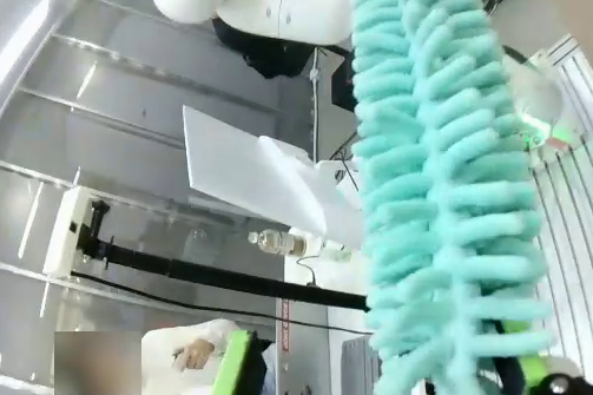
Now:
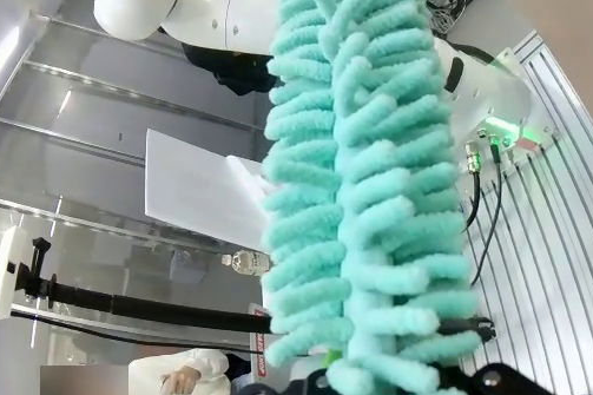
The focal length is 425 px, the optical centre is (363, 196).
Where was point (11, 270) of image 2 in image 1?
[73, 230]
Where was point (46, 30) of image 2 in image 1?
[76, 4]
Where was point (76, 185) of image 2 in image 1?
[97, 157]
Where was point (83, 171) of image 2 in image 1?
[105, 145]
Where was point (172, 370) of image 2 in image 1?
[186, 343]
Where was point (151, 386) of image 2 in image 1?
[164, 357]
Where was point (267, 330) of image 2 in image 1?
[313, 299]
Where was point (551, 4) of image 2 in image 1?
[588, 11]
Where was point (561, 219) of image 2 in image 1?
[585, 216]
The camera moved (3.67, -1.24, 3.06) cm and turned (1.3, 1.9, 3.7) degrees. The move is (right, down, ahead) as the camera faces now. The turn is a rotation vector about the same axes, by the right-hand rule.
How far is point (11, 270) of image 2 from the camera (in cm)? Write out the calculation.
Match in image 1: (73, 230)
Lens distortion: too large to triangulate
Depth by eye ≈ 24.9 cm
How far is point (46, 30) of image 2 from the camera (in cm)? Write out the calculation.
Match in image 1: (76, 4)
Lens distortion: too large to triangulate
Depth by eye ≈ 245.8 cm
